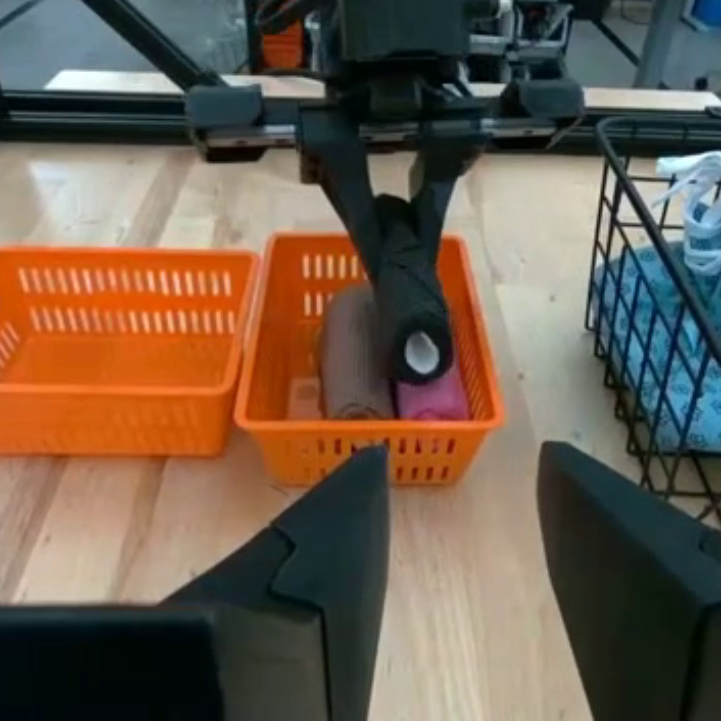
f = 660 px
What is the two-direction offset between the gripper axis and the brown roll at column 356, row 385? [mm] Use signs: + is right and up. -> [-31, -67]
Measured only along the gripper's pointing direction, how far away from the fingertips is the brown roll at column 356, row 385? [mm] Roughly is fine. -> 195
